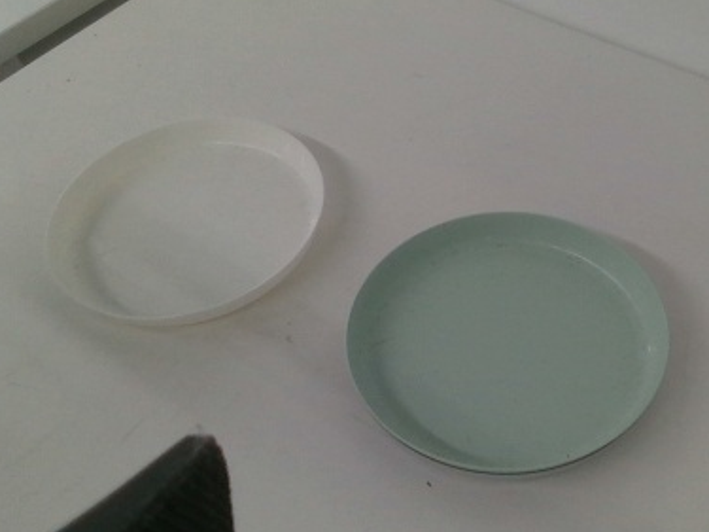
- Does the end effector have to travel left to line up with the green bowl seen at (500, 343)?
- Nope
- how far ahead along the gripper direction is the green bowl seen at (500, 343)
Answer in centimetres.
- 36.8 cm
